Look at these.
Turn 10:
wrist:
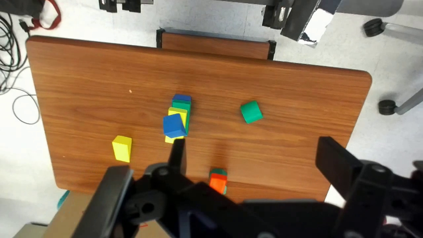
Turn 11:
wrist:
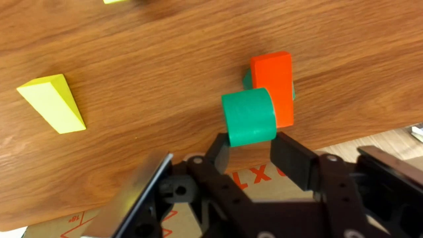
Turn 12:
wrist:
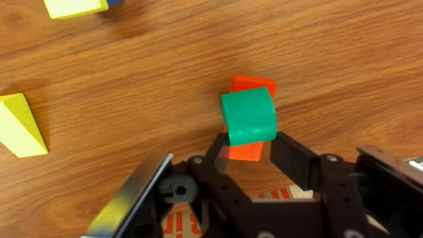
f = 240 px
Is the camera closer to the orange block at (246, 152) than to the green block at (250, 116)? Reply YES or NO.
NO
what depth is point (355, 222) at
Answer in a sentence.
The photo places point (355, 222) at a depth of 7.2 centimetres.
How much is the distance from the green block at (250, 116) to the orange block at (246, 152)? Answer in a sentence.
The green block at (250, 116) and the orange block at (246, 152) sit about 4.3 centimetres from each other.
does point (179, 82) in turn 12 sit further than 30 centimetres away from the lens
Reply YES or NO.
NO
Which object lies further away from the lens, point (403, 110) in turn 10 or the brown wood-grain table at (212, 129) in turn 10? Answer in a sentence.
Between point (403, 110) in turn 10 and the brown wood-grain table at (212, 129) in turn 10, the greater distance from the camera belongs to point (403, 110) in turn 10.
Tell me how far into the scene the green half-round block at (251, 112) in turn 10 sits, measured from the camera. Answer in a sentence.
Along the camera's viewing axis, the green half-round block at (251, 112) in turn 10 is 41.9 centimetres out.
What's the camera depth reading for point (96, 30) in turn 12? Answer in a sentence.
The camera is separated from point (96, 30) in turn 12 by 19.7 centimetres.
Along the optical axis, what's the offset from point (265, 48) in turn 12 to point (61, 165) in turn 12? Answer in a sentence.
Subtracting the depth of point (265, 48) in turn 12 from that of point (61, 165) in turn 12 gives 3.8 centimetres.
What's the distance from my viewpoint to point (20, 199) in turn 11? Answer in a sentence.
Along the camera's viewing axis, point (20, 199) in turn 11 is 30.2 centimetres out.
